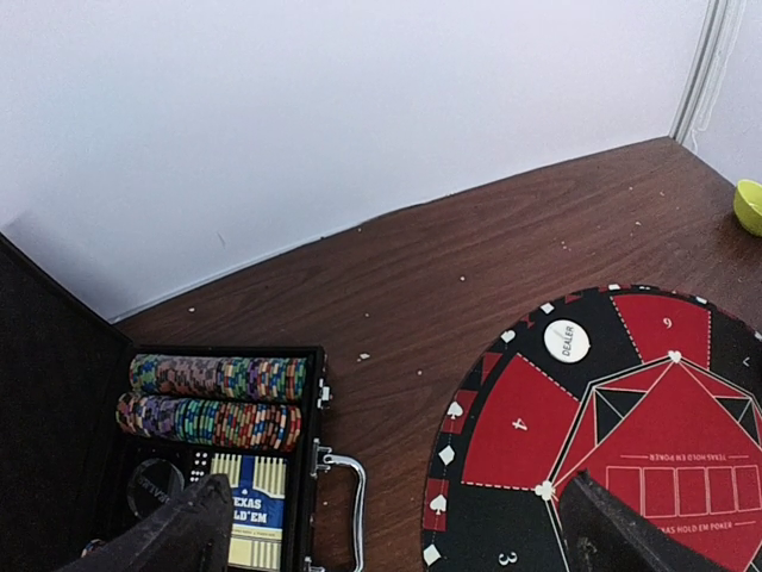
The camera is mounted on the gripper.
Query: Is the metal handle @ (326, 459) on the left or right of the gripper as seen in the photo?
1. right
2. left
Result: 2. left
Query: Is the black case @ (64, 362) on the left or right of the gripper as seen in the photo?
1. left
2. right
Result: 1. left
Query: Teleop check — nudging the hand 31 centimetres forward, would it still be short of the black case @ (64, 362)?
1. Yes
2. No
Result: 2. No
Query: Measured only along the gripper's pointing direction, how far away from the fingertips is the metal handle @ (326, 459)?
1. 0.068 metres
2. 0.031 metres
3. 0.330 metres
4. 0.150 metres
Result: 4. 0.150 metres
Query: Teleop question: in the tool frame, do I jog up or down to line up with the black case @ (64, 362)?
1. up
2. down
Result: 2. down
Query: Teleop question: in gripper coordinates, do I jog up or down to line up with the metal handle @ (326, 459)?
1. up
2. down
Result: 2. down
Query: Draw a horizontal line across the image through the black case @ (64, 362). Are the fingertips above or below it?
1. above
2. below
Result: 2. below
